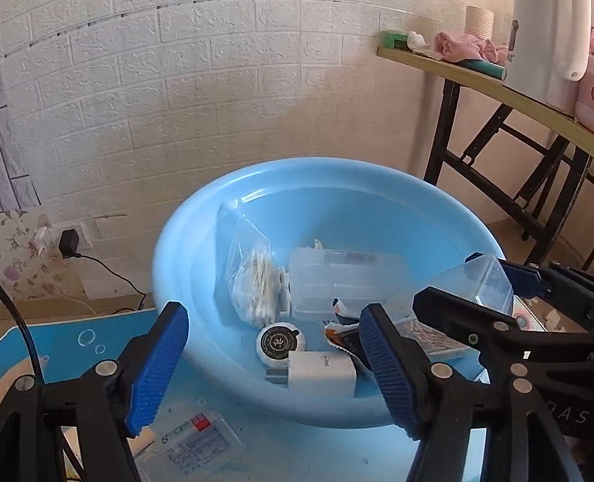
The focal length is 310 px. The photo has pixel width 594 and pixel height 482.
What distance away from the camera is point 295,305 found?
0.232m

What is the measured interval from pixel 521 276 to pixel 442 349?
2.77 inches

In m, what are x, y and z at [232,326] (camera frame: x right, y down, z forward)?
(-0.052, 0.070, 0.239)

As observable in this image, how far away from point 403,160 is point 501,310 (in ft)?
2.572

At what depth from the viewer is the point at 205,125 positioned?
0.617 meters

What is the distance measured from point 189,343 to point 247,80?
23.47 inches

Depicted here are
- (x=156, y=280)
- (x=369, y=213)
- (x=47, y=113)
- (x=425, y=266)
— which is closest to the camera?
(x=156, y=280)

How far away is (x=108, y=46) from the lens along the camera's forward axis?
432 mm

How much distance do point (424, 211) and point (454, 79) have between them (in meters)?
0.330

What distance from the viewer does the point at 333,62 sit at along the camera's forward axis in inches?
23.82

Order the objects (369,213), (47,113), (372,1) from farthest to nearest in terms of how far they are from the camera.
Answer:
1. (372,1)
2. (47,113)
3. (369,213)

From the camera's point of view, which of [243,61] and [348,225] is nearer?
[348,225]

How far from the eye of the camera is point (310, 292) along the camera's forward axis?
0.239 metres

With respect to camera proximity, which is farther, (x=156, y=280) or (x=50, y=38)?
(x=50, y=38)

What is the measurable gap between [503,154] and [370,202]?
3.010 feet

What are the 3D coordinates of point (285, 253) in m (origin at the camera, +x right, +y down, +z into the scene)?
(-0.011, 0.012, 0.311)

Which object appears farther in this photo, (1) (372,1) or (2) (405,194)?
(1) (372,1)

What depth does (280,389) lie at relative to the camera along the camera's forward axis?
12.1 centimetres

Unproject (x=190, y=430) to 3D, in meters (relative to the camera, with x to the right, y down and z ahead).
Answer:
(-0.060, 0.113, 0.148)

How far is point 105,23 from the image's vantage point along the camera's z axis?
15.66 inches

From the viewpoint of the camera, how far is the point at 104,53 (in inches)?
17.21

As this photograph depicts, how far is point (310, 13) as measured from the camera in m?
0.518

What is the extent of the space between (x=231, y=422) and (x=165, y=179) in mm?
613
